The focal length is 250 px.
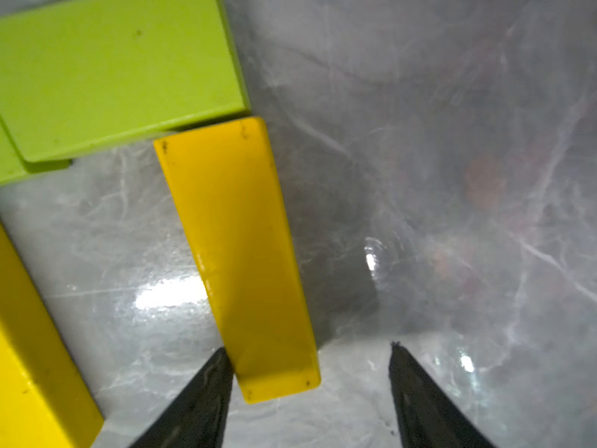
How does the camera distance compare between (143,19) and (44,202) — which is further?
(44,202)

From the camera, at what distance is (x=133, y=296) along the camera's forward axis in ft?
0.315

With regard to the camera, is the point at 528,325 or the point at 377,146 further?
the point at 528,325

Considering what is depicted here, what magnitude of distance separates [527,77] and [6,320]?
18.4cm

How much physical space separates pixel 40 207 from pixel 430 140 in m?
0.133

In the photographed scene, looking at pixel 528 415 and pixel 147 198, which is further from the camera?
pixel 528 415

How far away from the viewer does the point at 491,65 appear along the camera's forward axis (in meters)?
0.079

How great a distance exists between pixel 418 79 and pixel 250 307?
0.286 ft

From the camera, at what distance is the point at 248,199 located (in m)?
0.073

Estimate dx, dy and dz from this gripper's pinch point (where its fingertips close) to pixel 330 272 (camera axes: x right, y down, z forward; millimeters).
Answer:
(10, -31, 1)

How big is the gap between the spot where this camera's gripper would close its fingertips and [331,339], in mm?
16

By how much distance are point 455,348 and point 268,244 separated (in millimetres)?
98

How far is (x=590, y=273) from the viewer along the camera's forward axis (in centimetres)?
10.5

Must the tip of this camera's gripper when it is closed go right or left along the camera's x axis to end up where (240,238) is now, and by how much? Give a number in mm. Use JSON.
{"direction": "left", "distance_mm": 20}

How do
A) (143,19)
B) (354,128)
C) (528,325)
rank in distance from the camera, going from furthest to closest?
(528,325) → (354,128) → (143,19)

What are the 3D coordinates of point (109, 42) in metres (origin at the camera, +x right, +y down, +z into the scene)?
(-0.047, -0.042, 0.062)

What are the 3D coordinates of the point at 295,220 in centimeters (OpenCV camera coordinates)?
(-0.1, -0.1, 9.1)

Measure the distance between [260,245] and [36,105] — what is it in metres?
0.066

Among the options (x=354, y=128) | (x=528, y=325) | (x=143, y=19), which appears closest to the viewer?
(x=143, y=19)

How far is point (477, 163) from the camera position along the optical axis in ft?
0.290

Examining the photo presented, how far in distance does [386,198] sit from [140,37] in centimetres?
8.4

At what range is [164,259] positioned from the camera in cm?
9.2

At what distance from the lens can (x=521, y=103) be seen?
8.3cm

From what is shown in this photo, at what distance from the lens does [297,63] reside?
7.6cm

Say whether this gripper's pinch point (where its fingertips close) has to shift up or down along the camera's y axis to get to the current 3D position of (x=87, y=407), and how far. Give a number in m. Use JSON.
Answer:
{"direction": "down", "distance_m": 0.020}

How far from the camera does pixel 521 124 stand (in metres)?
0.085

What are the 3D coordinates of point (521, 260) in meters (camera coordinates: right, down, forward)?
(0.091, 0.014, 0.101)
